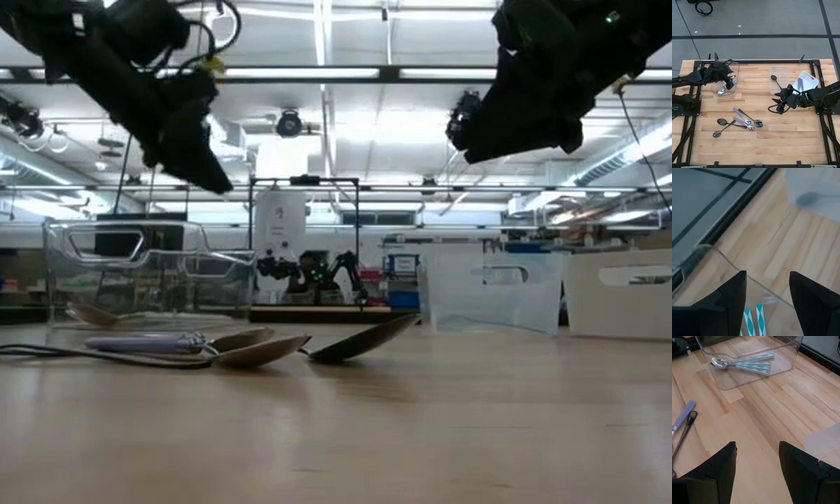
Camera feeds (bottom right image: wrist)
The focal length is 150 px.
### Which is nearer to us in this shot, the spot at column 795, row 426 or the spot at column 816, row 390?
spot at column 795, row 426

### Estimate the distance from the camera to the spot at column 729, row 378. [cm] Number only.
42.5

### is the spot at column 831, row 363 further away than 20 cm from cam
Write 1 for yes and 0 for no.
1

